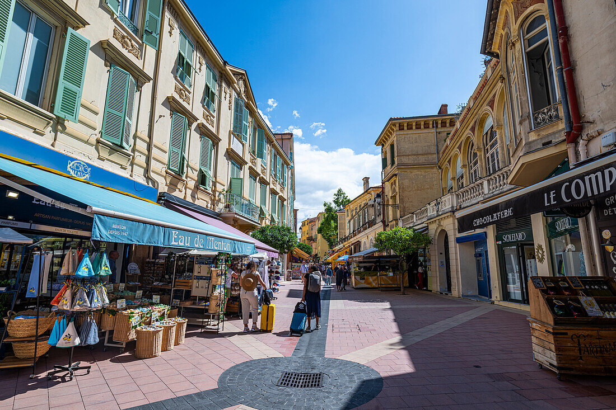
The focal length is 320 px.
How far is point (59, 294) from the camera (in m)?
4.875
